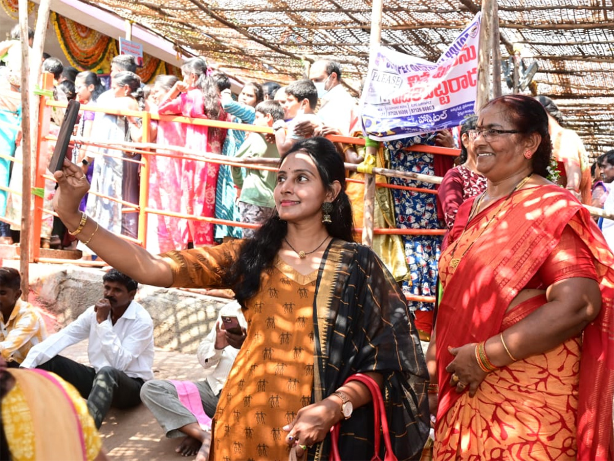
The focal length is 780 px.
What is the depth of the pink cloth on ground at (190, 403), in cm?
475.8
